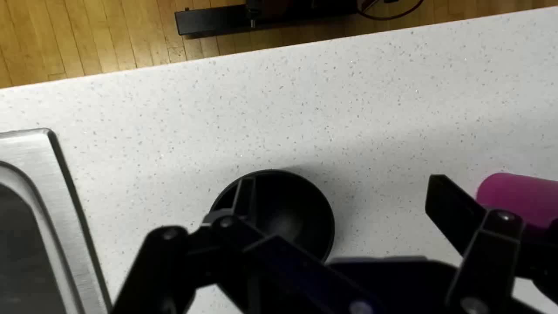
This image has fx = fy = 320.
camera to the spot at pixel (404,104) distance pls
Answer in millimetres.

354 mm.

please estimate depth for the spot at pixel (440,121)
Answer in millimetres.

363 mm.

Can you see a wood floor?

Yes.

